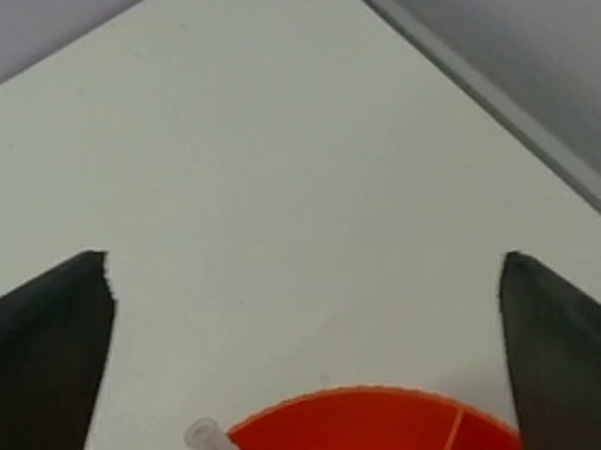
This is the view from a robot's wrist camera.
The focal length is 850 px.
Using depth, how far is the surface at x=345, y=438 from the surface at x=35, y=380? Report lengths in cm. 17.6 cm
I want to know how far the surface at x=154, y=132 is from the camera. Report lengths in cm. 45.6 cm
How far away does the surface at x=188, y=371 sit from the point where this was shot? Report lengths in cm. 38.1 cm
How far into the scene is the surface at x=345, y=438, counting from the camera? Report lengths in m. 0.279 m
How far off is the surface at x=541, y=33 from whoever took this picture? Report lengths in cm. 41.6 cm
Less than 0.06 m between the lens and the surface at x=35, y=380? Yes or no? no
